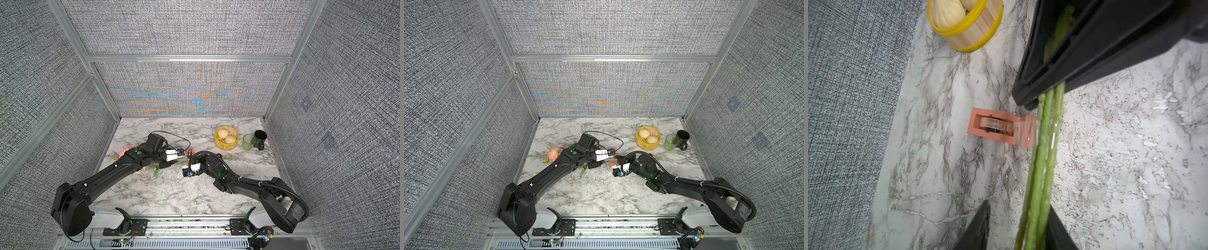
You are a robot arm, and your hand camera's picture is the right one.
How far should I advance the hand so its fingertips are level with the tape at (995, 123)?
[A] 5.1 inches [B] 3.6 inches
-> [A] 5.1 inches
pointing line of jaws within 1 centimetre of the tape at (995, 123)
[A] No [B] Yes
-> [A] No
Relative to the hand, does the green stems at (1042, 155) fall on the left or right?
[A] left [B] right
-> [B] right
